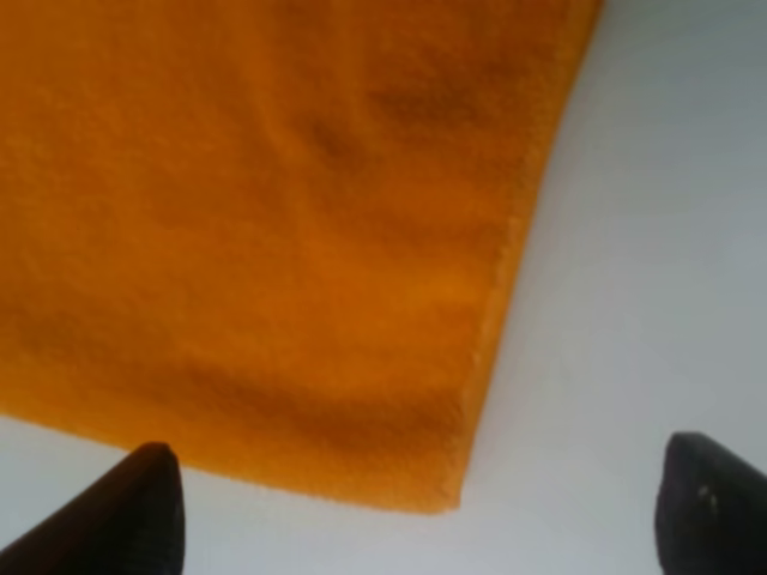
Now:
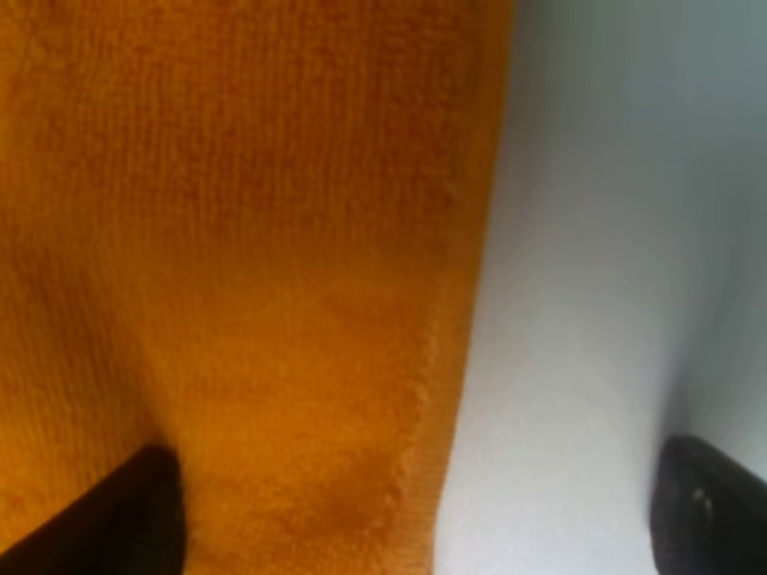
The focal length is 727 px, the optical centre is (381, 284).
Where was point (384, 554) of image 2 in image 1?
[452, 431]
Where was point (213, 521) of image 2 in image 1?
[362, 397]
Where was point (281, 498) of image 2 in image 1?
[401, 389]
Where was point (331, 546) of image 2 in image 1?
[423, 422]
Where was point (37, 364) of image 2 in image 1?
[290, 295]
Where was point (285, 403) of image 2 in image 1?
[413, 335]
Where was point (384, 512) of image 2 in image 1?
[456, 406]
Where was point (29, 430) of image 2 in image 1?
[277, 330]
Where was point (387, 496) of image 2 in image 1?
[459, 397]
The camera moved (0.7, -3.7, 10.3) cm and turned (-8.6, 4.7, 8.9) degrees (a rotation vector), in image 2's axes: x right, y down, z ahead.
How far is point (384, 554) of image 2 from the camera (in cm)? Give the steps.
Same point in image 1: (452, 431)
Lens distortion: small
With the camera's turn undone = (452, 431) rotated by (8.6, -4.7, -8.9) degrees = (405, 312)
Parallax in y = 312 - 554 = -242 px
Pixels from centre = 312 - 284 = 28 px
Depth = (focal length × move down - pixels from centre × move ahead) / parallax = (727 × (-3.7) - 28 × 10.3) / (-242) = (-2689.9 - 288.4) / (-242) = -2978.3 / (-242) = 12.3 cm
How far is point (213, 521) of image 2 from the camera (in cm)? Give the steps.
Same point in image 1: (362, 397)
Lens distortion: small
With the camera's turn undone = (362, 397) rotated by (8.6, -4.7, -8.9) degrees = (312, 294)
Parallax in y = 294 - 521 = -227 px
Pixels from centre = 294 - 284 = 10 px
Depth = (focal length × move down - pixels from centre × move ahead) / parallax = (727 × (-3.7) - 10 × 10.3) / (-227) = (-2689.9 - 103) / (-227) = -2792.9 / (-227) = 12.3 cm
